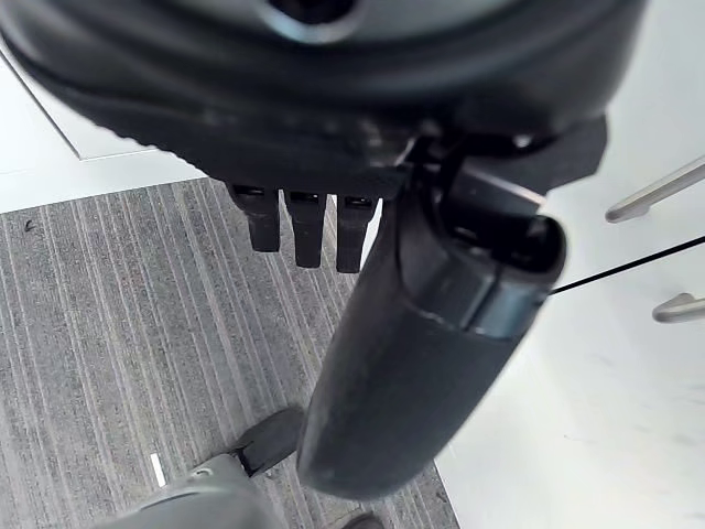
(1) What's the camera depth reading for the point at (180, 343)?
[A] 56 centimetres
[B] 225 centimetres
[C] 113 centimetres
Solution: [A]
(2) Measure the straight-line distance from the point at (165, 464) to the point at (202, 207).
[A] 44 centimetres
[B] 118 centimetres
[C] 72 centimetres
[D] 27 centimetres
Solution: [A]
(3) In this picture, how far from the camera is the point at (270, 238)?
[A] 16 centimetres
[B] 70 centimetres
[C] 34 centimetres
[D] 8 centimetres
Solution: [A]
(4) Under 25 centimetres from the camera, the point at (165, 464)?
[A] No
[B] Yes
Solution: [A]
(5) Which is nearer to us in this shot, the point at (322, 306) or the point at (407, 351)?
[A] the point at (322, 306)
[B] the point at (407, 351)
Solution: [B]
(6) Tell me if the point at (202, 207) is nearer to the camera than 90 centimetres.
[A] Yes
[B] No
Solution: [A]
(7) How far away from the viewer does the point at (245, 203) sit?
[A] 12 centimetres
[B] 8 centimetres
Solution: [A]
